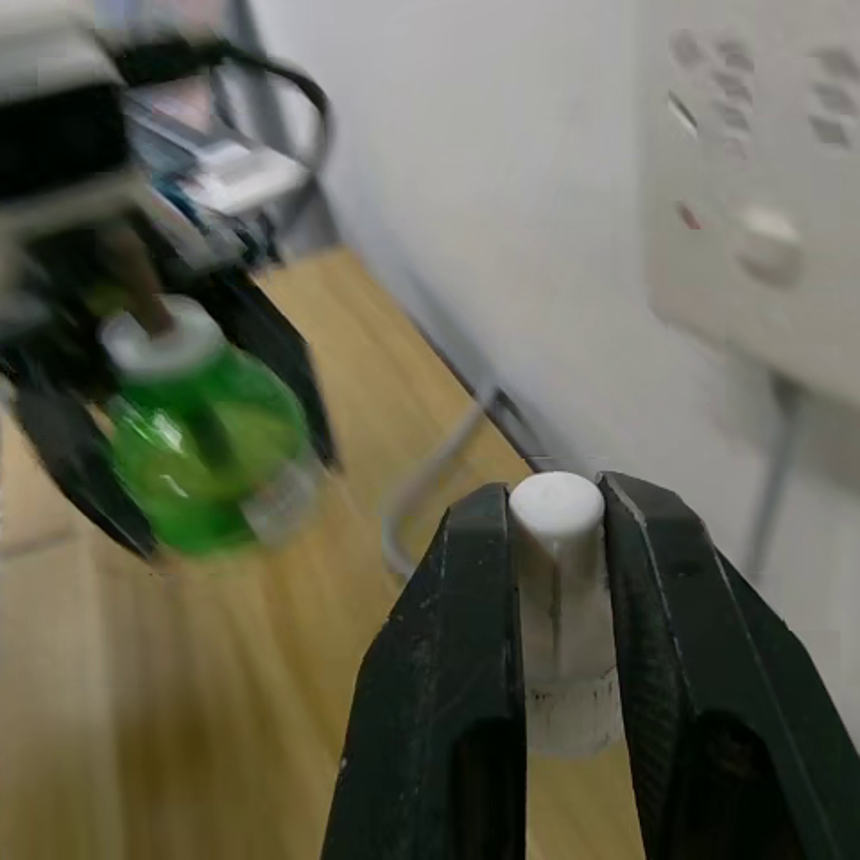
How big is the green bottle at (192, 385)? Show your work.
Physical size ≈ 7.3 cm
Opposite edges: (167, 297), (239, 545)
Apparent size = √((239 - 167)² + (545 - 297)²) = 258 px
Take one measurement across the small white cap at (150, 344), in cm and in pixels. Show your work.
Physical size ≈ 2.8 cm
Opposite edges: (112, 359), (214, 321)
Apparent size = √((214 - 112)² + (359 - 321)²) = 109 px
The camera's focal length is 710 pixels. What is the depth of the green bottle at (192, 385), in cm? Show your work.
Depth = focal length · physical size / apparent size = 710 · 7.3 / 258 = 20.1 cm
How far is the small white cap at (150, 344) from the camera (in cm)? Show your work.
Depth = focal length · physical size / apparent size = 710 · 2.8 / 109 = 18.2 cm
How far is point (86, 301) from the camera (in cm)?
19.7
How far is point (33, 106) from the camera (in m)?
0.169
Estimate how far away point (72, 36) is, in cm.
18.0
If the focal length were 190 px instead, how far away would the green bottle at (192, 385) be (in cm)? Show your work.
Depth = focal length · physical size / apparent size = 190 · 7.3 / 258 = 5.4 cm
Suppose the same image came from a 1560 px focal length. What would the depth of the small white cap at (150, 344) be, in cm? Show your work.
Depth = focal length · physical size / apparent size = 1560 · 2.8 / 109 = 40.1 cm
